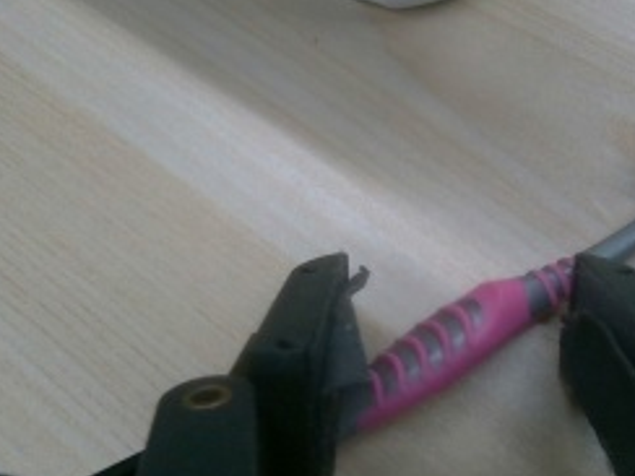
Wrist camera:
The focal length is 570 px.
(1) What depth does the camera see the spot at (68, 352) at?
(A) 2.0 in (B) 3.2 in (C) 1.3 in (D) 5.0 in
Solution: D
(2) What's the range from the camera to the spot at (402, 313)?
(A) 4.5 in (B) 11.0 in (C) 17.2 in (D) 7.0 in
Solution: A
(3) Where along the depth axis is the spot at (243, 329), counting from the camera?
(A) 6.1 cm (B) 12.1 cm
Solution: B
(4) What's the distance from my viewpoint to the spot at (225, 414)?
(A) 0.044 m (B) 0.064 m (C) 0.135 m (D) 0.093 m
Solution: B
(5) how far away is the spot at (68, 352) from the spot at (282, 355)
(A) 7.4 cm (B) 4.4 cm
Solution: A
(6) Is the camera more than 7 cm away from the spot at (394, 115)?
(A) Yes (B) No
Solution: A
